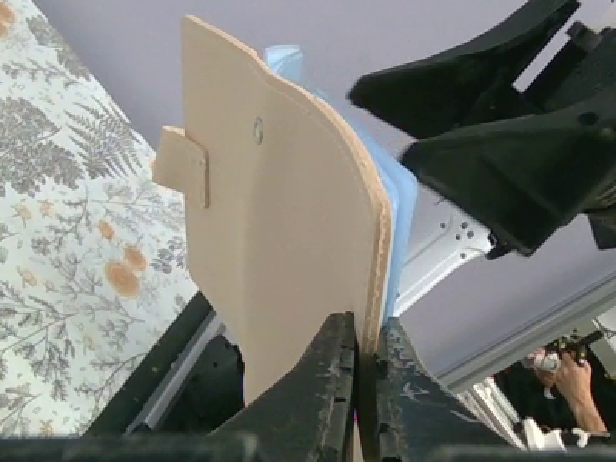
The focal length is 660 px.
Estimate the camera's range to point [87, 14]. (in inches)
32.8 inches
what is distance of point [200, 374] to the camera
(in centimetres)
61.2 centimetres
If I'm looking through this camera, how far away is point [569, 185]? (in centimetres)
26.8 centimetres
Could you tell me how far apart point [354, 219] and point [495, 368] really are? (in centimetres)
80.5 centimetres
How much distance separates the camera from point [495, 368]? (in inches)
34.4 inches
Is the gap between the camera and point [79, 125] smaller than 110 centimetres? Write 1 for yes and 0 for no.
1
